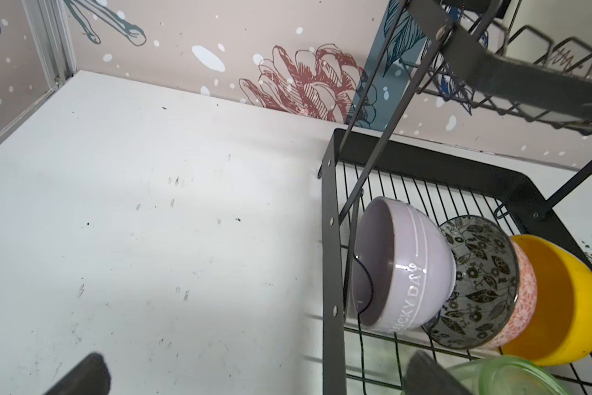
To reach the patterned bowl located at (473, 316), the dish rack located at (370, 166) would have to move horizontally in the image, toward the right.
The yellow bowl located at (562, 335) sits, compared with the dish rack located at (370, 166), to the right in the photo.
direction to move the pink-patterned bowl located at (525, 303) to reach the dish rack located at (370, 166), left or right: left
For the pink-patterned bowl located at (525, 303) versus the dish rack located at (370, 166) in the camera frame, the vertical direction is down.
